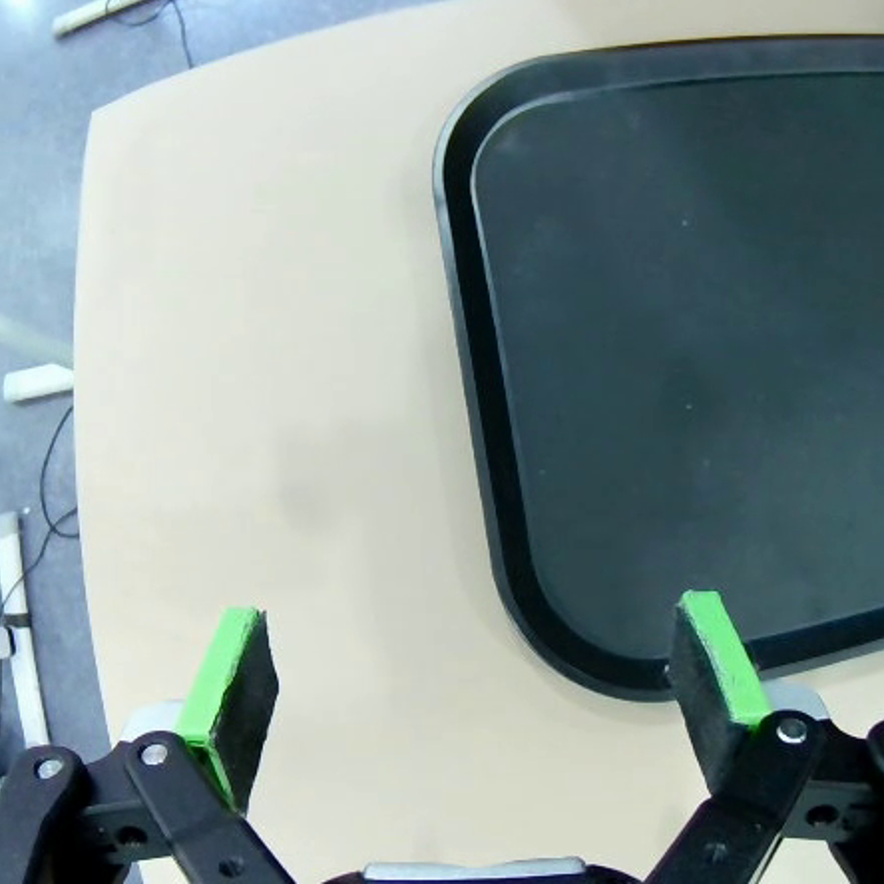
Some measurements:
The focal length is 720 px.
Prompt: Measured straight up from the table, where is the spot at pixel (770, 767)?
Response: 0.181 m

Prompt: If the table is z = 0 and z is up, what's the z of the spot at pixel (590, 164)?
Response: 0.000 m

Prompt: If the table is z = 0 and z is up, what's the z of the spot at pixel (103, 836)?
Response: 0.185 m

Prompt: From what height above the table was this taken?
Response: 0.275 m

